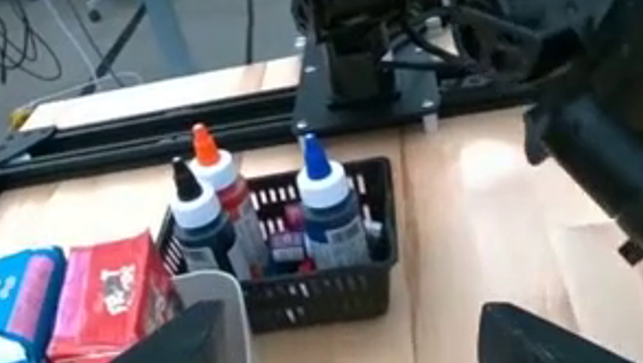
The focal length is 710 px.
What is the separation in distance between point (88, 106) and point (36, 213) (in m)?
0.19

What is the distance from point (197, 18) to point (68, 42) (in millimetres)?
638

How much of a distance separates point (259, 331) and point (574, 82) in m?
0.24

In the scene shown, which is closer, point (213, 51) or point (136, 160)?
point (136, 160)

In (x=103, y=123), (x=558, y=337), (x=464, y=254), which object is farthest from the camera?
(x=103, y=123)

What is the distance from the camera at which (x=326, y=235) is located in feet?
1.33

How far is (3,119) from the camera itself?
295.4 cm

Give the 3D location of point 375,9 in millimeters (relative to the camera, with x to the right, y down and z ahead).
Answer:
(41, -133, 561)

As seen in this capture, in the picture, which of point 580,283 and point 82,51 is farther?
point 82,51

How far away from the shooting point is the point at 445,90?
2.004 feet

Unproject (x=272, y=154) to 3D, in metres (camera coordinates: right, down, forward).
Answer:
(-0.044, -0.023, 0.620)

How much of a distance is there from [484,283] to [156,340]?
375 mm

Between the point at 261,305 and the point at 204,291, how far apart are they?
59 millimetres

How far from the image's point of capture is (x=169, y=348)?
0.09 m

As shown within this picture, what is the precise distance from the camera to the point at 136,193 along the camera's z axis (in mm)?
617

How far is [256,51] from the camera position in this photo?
289.3 centimetres

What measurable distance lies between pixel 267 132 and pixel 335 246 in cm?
24.3

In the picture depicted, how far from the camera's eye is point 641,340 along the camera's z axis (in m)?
0.38

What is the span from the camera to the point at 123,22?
3502 mm

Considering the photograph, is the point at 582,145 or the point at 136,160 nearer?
the point at 582,145

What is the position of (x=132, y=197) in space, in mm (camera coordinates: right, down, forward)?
(-166, 15, 615)

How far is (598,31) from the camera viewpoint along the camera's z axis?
0.29m

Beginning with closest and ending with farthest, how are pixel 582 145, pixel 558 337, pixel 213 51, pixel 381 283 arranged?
1. pixel 558 337
2. pixel 582 145
3. pixel 381 283
4. pixel 213 51
